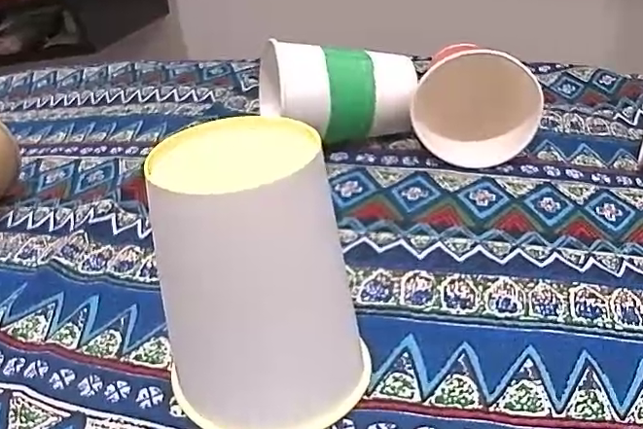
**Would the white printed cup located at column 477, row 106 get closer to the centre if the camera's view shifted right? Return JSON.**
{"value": "yes"}

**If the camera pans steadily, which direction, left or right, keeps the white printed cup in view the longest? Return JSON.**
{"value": "right"}

